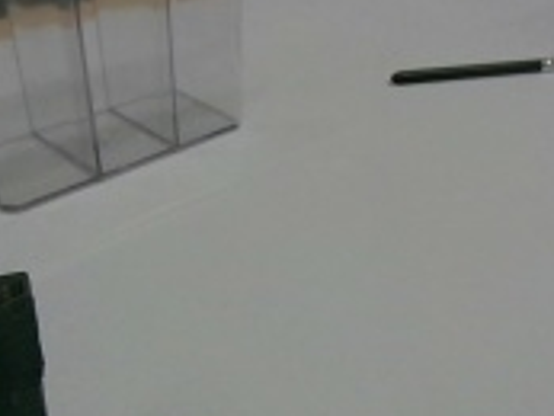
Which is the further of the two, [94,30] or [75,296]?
[94,30]

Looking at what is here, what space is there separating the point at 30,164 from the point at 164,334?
104 mm

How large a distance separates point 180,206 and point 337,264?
74 mm

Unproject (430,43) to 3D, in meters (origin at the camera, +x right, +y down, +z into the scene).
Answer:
(0.105, -0.111, 0.479)

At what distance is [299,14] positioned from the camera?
51.7 centimetres

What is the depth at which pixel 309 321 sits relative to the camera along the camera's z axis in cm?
23.6

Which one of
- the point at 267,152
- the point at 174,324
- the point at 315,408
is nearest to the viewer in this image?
the point at 315,408

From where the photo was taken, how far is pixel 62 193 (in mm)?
304

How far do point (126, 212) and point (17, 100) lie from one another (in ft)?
0.192

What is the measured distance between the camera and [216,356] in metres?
0.221

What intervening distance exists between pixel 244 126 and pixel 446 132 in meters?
0.105

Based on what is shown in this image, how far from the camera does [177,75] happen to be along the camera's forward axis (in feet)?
1.044

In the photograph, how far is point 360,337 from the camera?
230 millimetres

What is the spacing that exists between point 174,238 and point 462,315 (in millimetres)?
114

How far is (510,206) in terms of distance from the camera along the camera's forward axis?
0.303m

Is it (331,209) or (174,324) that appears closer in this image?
(174,324)

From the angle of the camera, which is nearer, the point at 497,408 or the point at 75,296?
the point at 497,408

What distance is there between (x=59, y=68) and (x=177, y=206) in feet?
0.228

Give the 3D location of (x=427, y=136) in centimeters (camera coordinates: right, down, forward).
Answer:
(7.8, -3.7, 35.9)

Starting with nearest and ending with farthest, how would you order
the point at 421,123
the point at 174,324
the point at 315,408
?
the point at 315,408 < the point at 174,324 < the point at 421,123

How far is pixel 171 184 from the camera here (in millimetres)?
313

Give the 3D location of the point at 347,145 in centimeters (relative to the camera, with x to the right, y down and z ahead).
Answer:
(3.5, -3.0, 34.7)

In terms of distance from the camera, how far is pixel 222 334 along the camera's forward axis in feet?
0.754
